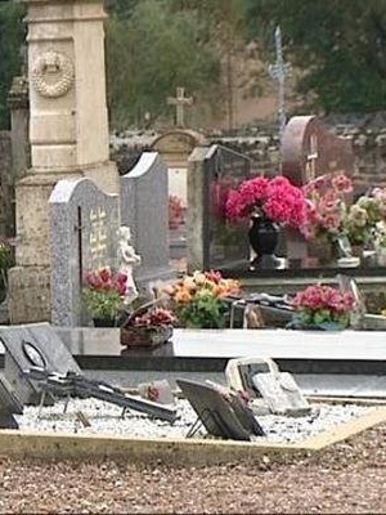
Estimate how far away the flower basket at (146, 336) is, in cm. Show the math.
Opposite edges: (119, 339), (172, 336)
True size ≈ 34.5 cm
Size in pixels = sqrt((172 - 119)^2 + (339 - 336)^2) = 53 px
Focal length ≈ 2010 px
Depth = focal length * true size / size in pixels = 2010 * 34.5 / 53 = 1308.4 cm
